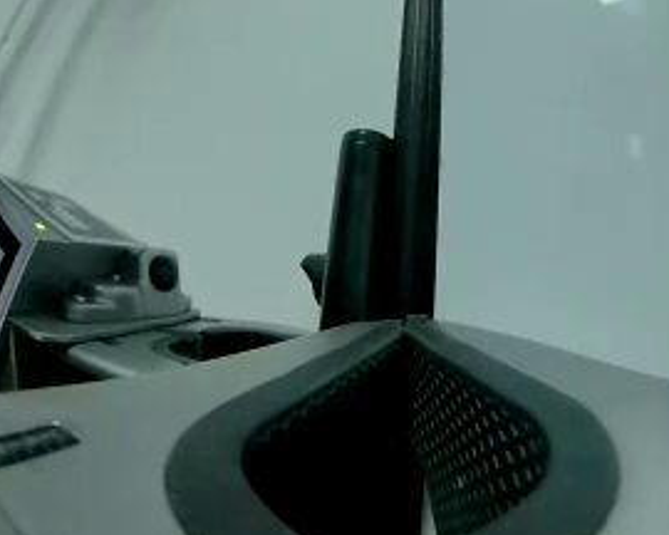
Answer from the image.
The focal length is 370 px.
Question: Tell which is farther away: the point at (x=236, y=286) or the point at (x=167, y=256).
Answer: the point at (x=236, y=286)

Question: How far back from the lens is the point at (x=251, y=8) (m)?
Answer: 0.734 metres

Question: Which is the more distant of the point at (x=83, y=169) and the point at (x=276, y=239)?
Answer: the point at (x=83, y=169)

Question: Could you estimate how far the point at (x=90, y=40) is from the camera (m)?
Answer: 1.122 metres

Question: Looking at this photo, what's the depth of the point at (x=479, y=92) (m)?
Answer: 0.362 metres

Question: Work out how far the point at (x=167, y=256) is from the point at (x=236, y=286). (Unit: m)
Answer: 0.454 metres

